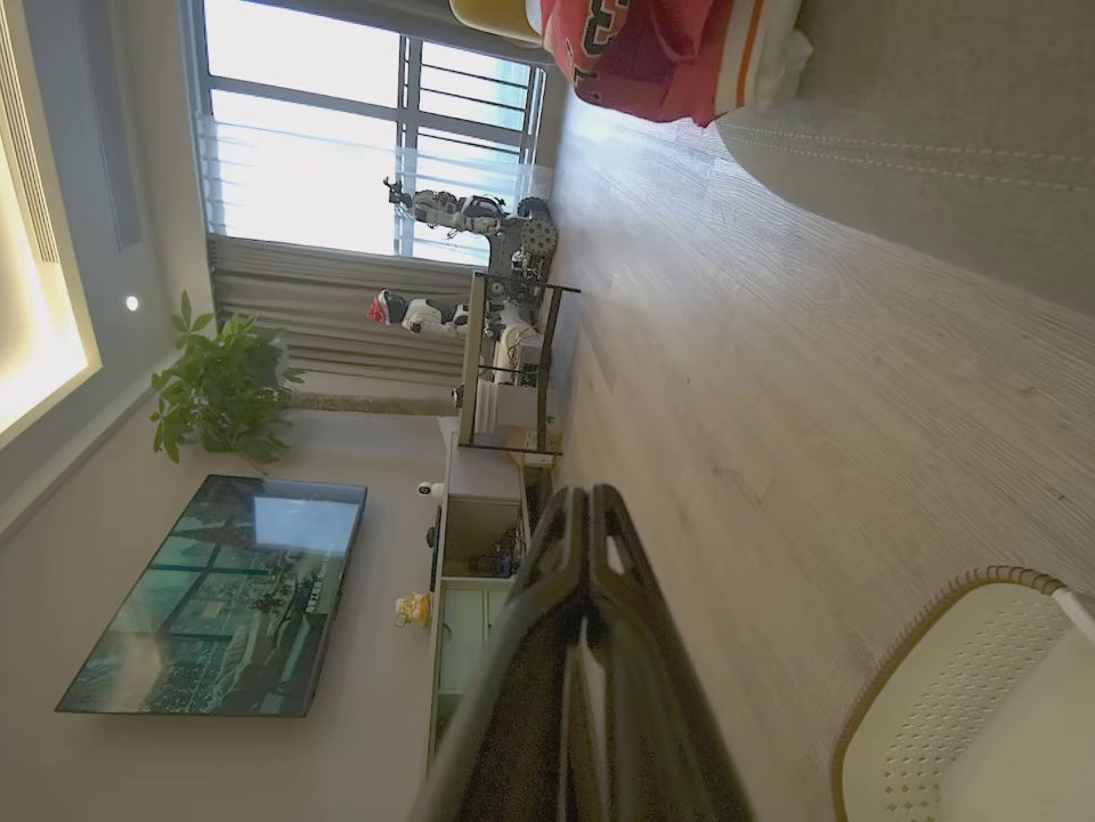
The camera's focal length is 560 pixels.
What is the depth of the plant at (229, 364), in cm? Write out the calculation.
True span: about 84.9 cm
Endpoints: (211, 451), (240, 316)
Span in pixels = sqrt((240 - 211)^2 + (451 - 316)^2) = 138 px
Distance = focal length * true span / span in pixels = 560 * 84.9 / 138 = 344.5 cm
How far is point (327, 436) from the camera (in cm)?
347.9
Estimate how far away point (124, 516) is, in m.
2.826
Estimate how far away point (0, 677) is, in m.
2.083
